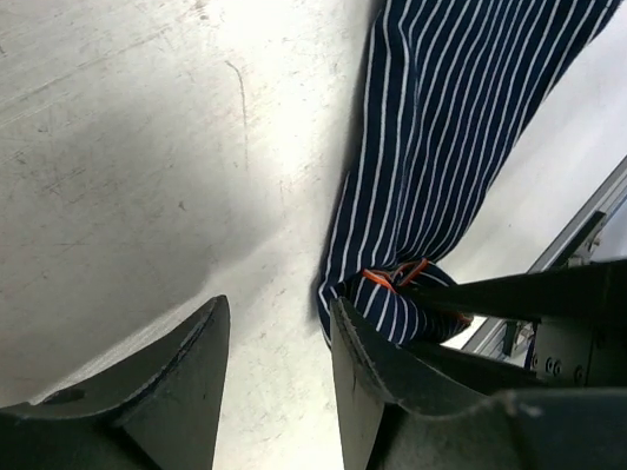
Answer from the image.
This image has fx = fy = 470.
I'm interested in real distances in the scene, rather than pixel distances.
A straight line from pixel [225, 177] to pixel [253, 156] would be 0.012 m long.
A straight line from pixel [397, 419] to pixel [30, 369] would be 0.114 m long.
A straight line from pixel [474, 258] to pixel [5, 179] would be 0.286 m long.
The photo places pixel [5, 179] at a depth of 0.102 m.
